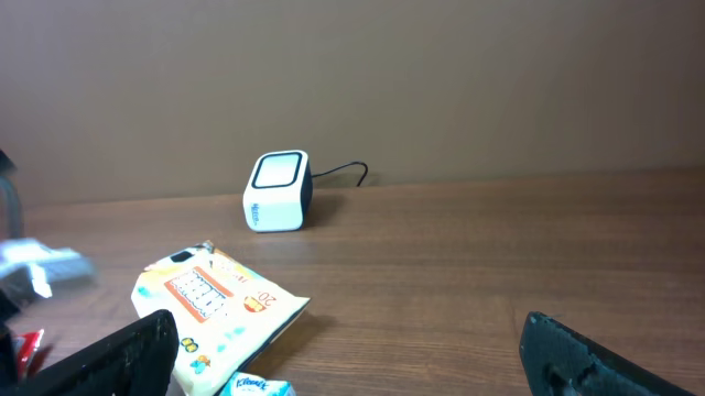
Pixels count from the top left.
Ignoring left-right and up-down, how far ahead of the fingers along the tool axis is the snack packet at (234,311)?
19.1 cm along the approach axis.
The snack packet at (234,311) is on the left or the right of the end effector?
Left, as far as I can tell.
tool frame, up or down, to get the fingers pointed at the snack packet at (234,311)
It's down in the gripper's frame.
